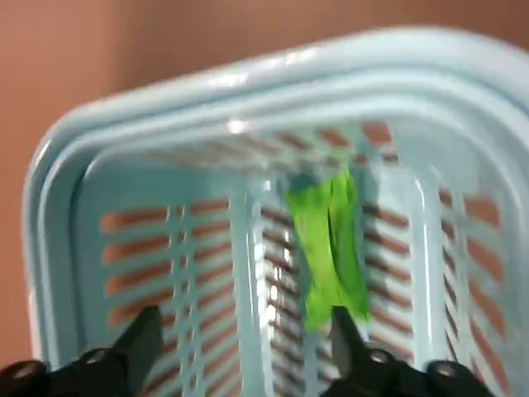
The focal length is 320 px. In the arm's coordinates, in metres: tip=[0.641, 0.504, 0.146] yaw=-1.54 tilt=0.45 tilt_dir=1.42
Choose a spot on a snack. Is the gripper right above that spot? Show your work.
Snack: at (331, 248)
Where the gripper would land: (311, 266)
Error right in the image ≈ 0.016 m
Error up in the image ≈ 0.015 m
Image right, in the arm's axes = (cos(yaw), sin(yaw)) = (cos(-1.54), sin(-1.54)) = (0.031, -1.000)
Image up, in the arm's axes = (-sin(yaw), cos(yaw)) = (1.000, 0.031)
Move = error right * image right + error up * image up = 0.016 * (0.031, -1.000) + 0.015 * (1.000, 0.031) = (0.015, -0.016) m
Goal = tip + move = (0.641, 0.504) + (0.015, -0.016) = (0.656, 0.488) m
Distance to move = sqrt(0.015^2 + (-0.016)^2) = 0.022 m
Lined up (within 0.02 m)? 0.022 >= 0.02, so no
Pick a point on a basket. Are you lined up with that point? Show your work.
Basket: at (148, 132)
Where the gripper would land: (311, 266)
Error right in the image ≈ -0.030 m
Error up in the image ≈ 0.085 m
Image right, in the arm's axes = (cos(yaw), sin(yaw)) = (cos(-1.54), sin(-1.54)) = (0.031, -1.000)
Image up, in the arm's axes = (-sin(yaw), cos(yaw)) = (1.000, 0.031)
Move = error right * image right + error up * image up = -0.030 * (0.031, -1.000) + 0.085 * (1.000, 0.031) = (0.084, 0.033) m
Goal = tip + move = (0.641, 0.504) + (0.084, 0.033) = (0.725, 0.537) m
Distance to move = sqrt(0.084^2 + 0.033^2) = 0.090 m
Lined up (within 0.02 m)? 0.090 >= 0.02, so no
